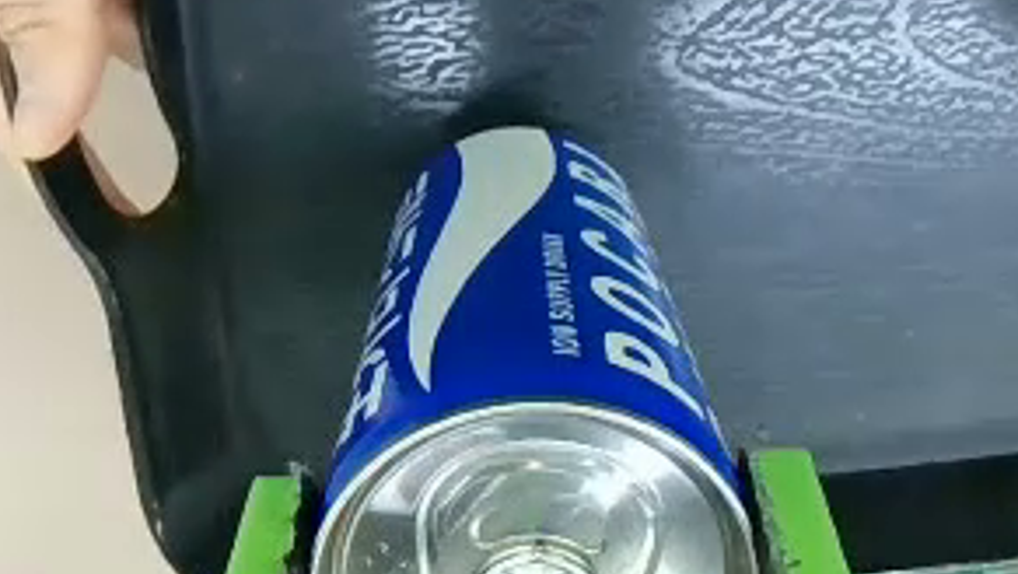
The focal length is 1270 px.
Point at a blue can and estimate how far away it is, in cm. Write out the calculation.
Position in the image: (526, 386)
Edges: (337, 448), (729, 448)
Span in the image = 729 - 337 = 392 px
Physical span ≈ 4.3 cm
Depth = focal length * physical span / span in the image = 1270 * 4.3 / 392 = 13.9 cm
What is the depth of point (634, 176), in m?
0.290
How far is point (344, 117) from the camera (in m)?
0.292
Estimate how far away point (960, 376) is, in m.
0.300
